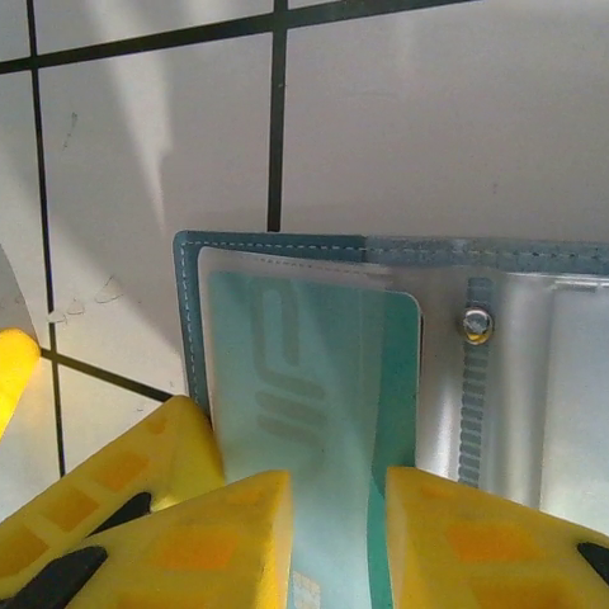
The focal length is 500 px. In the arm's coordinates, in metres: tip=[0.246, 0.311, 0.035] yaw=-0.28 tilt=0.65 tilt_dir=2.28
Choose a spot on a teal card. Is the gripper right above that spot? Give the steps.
Teal card: pixel (314, 368)
Spot straight below the gripper: (365, 472)
Error right in the picture ≈ -0.011 m
Error up in the picture ≈ 0.021 m
Picture right, in the arm's axes = (cos(yaw), sin(yaw)) = (cos(-0.28), sin(-0.28)) = (0.961, -0.276)
Picture up, in the arm's axes = (-sin(yaw), cos(yaw)) = (0.276, 0.961)
Move = error right · picture right + error up · picture up = -0.011 · (0.961, -0.276) + 0.021 · (0.276, 0.961) = (-0.005, 0.023) m
New position = tip + move = (0.246, 0.311) + (-0.005, 0.023) = (0.241, 0.334) m
Length of the move = √((-0.005)² + 0.023²) = 0.024 m
Lined up (within 0.02 m)? 0.024 ≥ 0.02, so no
